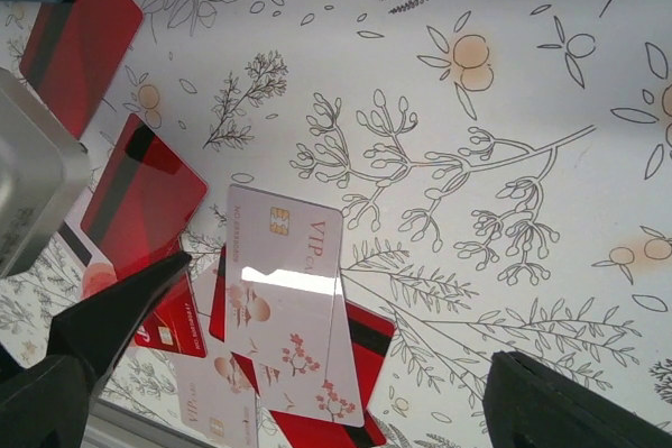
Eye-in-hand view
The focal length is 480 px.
If a robot used the red VIP card @ (150,190)'s position as its estimate of where the white VIP card @ (283,282) is, which way would that estimate be off in the image, right or left? Format: JSON -> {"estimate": "left"}
To get the red VIP card @ (150,190) sliding toward the white VIP card @ (283,282), which side of it do I hit, left or right, camera view? Format: JSON -> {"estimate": "left"}
